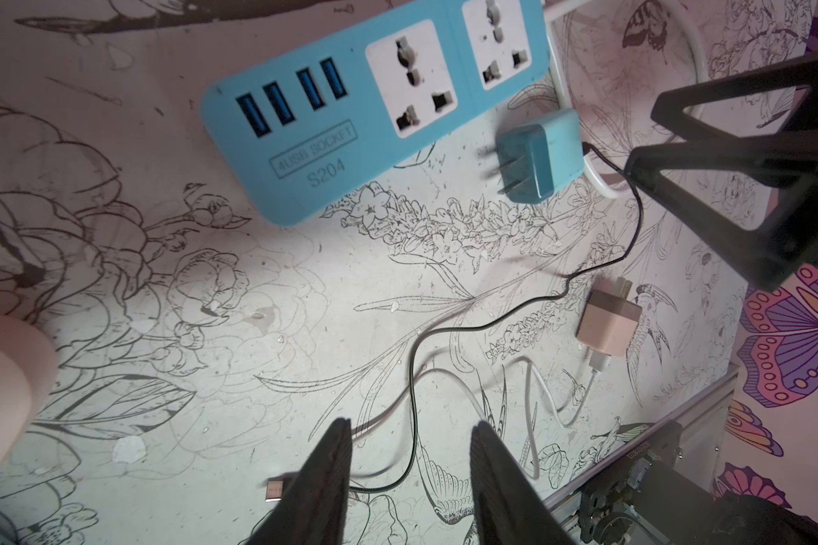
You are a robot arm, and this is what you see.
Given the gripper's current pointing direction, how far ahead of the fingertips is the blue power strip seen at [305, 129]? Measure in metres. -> 0.058m
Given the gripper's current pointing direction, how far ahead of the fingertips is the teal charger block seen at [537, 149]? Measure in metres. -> 0.120m
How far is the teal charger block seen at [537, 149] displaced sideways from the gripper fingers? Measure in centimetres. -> right: 7.0cm
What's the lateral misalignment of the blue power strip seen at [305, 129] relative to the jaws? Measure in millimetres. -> left: 39mm
